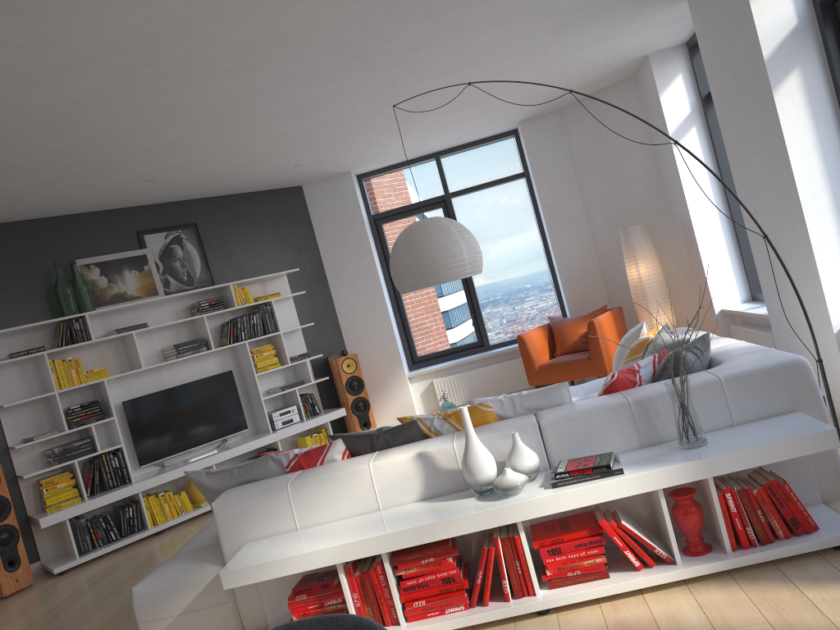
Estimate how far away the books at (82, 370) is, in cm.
642.5
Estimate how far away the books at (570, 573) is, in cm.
315.1
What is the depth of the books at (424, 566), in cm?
322.0
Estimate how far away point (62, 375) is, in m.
6.29
